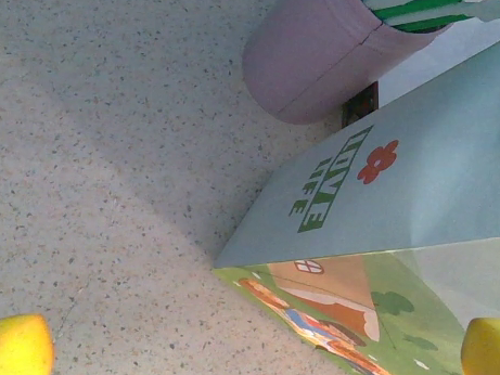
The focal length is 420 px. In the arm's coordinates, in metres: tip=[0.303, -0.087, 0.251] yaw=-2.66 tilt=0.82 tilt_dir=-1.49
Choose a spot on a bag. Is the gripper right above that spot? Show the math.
Bag: pixel (443, 212)
Spot straight below the gripper: (131, 311)
Offset right in the picture ≈ 0.062 m
Offset up in the picture ≈ 0.034 m
Picture right, in the arm's axes = (cos(yaw), sin(yaw)) = (cos(-2.66), sin(-2.66)) = (-0.886, -0.463)
Picture up, in the arm's axes = (-sin(yaw), cos(yaw)) = (0.463, -0.886)
Move = offset right * picture right + offset up * picture up = 0.062 * (-0.886, -0.463) + 0.034 * (0.463, -0.886) = (-0.039, -0.059) m
Goal = tip + move = (0.303, -0.087) + (-0.039, -0.059) = (0.264, -0.146) m
Distance to move = sqrt((-0.039)^2 + (-0.059)^2) = 0.071 m
Lined up (within 0.02 m)? 0.071 >= 0.02, so no
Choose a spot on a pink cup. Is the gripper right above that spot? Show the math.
Pink cup: pixel (320, 47)
Spot straight below the gripper: (131, 311)
Offset right in the picture ≈ 0.100 m
Offset up in the picture ≈ 0.177 m
Picture right, in the arm's axes = (cos(yaw), sin(yaw)) = (cos(-2.66), sin(-2.66)) = (-0.886, -0.463)
Picture up, in the arm's axes = (-sin(yaw), cos(yaw)) = (0.463, -0.886)
Move = offset right * picture right + offset up * picture up = 0.100 * (-0.886, -0.463) + 0.177 * (0.463, -0.886) = (-0.007, -0.203) m
Goal = tip + move = (0.303, -0.087) + (-0.007, -0.203) = (0.296, -0.290) m
Distance to move = sqrt((-0.007)^2 + (-0.203)^2) = 0.203 m
Lined up (within 0.02 m)? 0.203 >= 0.02, so no
